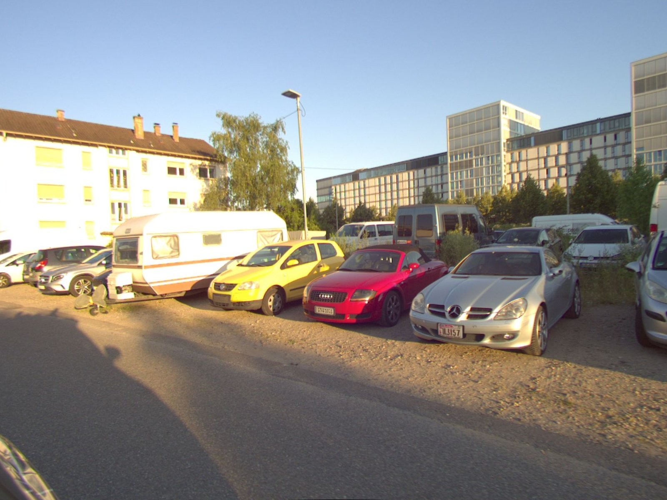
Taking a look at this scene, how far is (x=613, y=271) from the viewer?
374 inches

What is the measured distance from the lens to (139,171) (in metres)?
37.1

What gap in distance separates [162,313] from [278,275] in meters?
3.19

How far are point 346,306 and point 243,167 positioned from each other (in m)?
28.7

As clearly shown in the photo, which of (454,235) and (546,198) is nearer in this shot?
(454,235)

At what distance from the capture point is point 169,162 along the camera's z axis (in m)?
39.0

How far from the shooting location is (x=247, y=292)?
8446 mm

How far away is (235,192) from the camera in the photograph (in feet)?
102

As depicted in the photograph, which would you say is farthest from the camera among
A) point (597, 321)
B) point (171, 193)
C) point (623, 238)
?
point (171, 193)

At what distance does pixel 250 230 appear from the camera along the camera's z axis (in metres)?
12.2

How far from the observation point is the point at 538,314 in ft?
16.1

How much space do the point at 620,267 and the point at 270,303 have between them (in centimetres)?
878

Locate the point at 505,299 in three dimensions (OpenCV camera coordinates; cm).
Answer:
(214, 60, 514)

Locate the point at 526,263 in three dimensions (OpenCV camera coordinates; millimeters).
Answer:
(3383, 241, 7220)

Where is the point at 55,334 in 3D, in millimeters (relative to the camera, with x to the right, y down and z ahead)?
(-5105, 1516, 7746)

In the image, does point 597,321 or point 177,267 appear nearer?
point 597,321

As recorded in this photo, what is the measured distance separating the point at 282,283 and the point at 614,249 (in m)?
9.23

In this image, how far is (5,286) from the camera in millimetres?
18224

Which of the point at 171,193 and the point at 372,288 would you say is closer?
the point at 372,288

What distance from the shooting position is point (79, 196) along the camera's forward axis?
33941mm

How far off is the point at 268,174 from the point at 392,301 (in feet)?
83.2

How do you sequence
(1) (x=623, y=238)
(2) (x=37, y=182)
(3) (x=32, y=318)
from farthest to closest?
1. (2) (x=37, y=182)
2. (1) (x=623, y=238)
3. (3) (x=32, y=318)

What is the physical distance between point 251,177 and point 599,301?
28.9m
